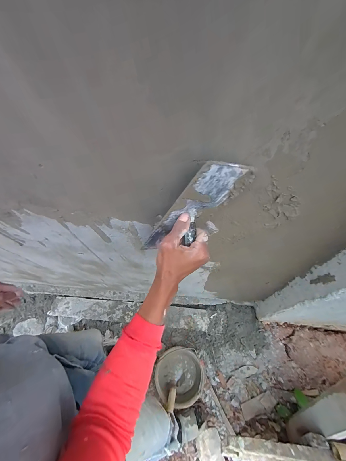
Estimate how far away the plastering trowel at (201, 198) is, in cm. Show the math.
Edges: (144, 244), (253, 170)
Physical size ≈ 24.5 cm
Size in pixels = √((253 − 144)² + (244 − 170)²) = 132 px
Focal length ≈ 190 px
Distance = focal length × physical size / size in pixels = 190 × 24.5 / 132 = 35.3 cm
